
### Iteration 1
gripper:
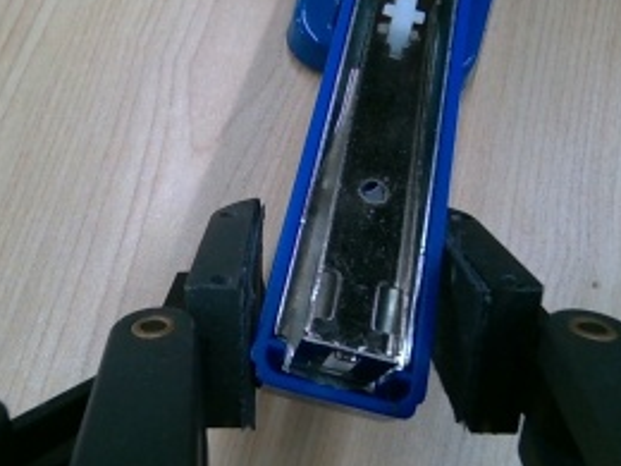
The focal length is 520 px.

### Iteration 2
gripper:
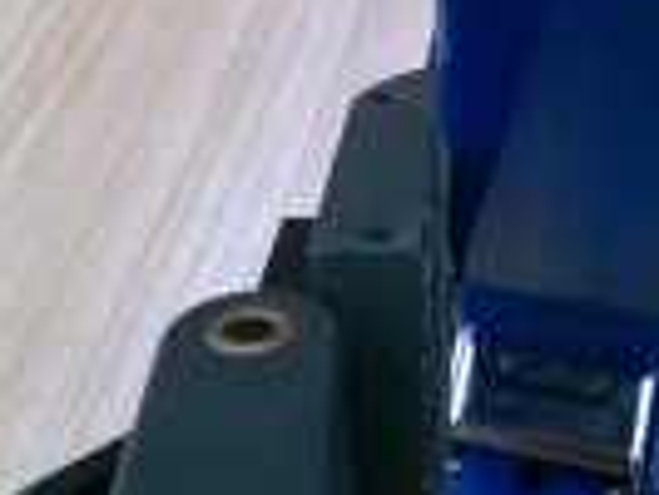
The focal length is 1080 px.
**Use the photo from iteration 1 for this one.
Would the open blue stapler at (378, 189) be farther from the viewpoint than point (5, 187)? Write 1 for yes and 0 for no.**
0

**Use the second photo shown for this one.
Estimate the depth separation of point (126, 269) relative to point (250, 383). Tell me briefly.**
Relative to point (250, 383), point (126, 269) is further back by 9.5 cm.

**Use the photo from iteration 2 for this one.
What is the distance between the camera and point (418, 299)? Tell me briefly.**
Point (418, 299) sits 7.5 cm from the camera.

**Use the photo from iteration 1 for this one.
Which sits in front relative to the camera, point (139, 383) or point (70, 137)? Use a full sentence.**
Weighing point (139, 383) against point (70, 137) for camera distance, the nearer is point (139, 383).

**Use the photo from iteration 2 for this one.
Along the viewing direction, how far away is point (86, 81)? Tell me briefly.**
Point (86, 81) appears at a camera distance of 17.9 cm.

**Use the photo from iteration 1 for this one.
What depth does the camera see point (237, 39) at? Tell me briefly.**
Point (237, 39) appears at a camera distance of 13.9 cm.

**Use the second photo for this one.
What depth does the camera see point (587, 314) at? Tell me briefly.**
Along the camera's viewing axis, point (587, 314) is 9.9 cm out.

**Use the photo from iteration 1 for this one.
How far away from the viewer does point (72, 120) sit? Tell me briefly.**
From the lens, point (72, 120) is about 13.0 cm away.

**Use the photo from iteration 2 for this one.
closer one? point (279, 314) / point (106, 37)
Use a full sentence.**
Of the two, point (279, 314) and point (106, 37), the one nearest the camera is point (279, 314).

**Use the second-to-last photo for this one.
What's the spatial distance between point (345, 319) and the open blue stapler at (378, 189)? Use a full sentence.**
A straight line from point (345, 319) to the open blue stapler at (378, 189) would be 2.2 cm long.

